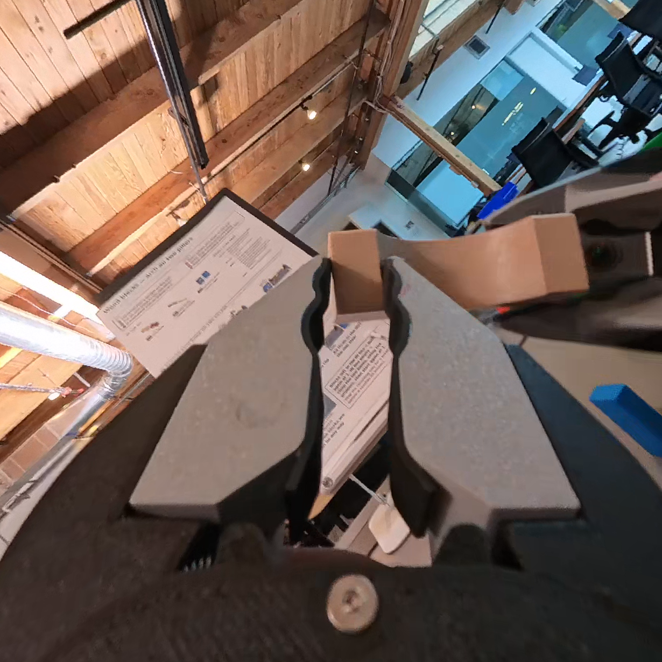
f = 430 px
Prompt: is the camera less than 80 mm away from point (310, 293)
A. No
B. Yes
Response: A.

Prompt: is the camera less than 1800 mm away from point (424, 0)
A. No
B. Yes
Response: A.

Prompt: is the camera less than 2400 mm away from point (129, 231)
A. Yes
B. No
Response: B.

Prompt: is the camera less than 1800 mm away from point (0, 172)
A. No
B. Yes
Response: A.

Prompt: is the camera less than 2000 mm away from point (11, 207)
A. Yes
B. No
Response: B.

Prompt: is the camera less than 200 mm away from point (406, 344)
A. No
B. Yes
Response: B.

